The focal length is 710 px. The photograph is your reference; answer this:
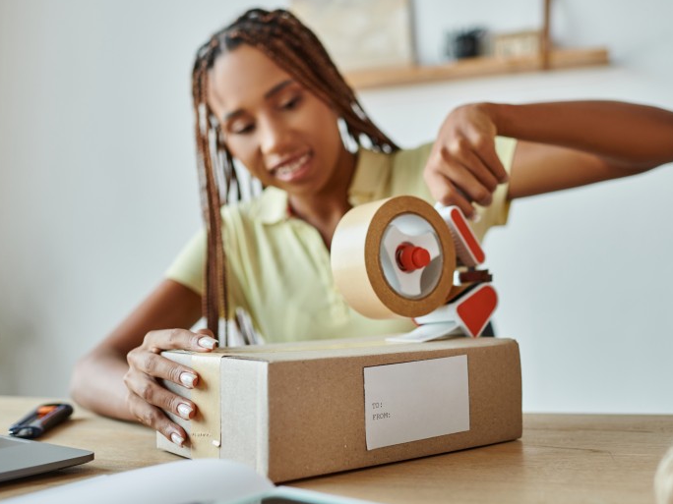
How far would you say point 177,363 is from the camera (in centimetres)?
69

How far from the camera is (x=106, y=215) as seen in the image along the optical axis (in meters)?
2.69

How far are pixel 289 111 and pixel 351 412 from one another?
0.68 meters

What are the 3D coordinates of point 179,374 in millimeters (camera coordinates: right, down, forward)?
(-149, 117, 675)

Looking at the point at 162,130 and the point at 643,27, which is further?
the point at 162,130

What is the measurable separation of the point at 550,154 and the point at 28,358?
232 cm

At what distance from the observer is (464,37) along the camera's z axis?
2.16 metres

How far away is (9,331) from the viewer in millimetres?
2818

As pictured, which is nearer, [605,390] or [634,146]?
[634,146]

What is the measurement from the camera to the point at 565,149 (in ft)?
3.72

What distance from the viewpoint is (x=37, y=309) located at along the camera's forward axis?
2.77 meters

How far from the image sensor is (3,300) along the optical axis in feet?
9.30

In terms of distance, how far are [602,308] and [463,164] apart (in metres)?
1.51

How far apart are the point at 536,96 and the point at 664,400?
96 cm

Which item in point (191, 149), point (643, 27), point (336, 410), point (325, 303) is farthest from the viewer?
point (191, 149)

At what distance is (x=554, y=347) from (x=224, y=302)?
1265 mm

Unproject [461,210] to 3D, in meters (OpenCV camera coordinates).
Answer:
(0.14, -0.05, 0.78)

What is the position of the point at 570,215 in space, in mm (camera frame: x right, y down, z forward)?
(699, -109, 2147)

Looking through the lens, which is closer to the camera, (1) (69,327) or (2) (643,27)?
(2) (643,27)

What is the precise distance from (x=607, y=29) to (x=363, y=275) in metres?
1.74

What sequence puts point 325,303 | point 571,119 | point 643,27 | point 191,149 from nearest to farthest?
point 571,119 → point 325,303 → point 643,27 → point 191,149

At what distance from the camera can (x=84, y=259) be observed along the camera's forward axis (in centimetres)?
271

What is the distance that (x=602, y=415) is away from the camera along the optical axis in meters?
0.89
